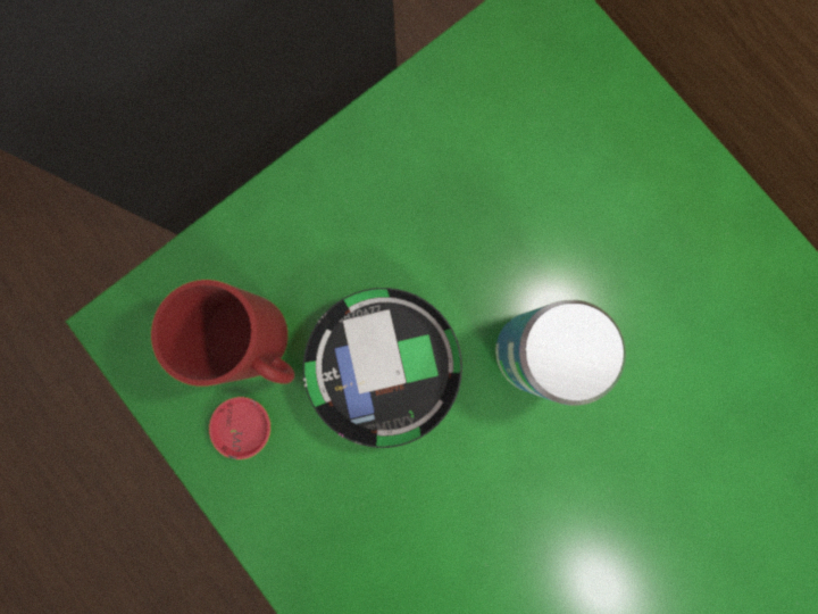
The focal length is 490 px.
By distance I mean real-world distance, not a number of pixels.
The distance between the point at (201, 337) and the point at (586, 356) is 32.4 cm.
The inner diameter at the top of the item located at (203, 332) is 7.1 cm.
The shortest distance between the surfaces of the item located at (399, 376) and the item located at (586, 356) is 3.4 cm.
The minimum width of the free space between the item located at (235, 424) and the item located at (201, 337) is 1.6 cm.
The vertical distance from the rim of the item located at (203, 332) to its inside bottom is 8.7 cm.
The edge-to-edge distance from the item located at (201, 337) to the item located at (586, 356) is 17.4 cm.
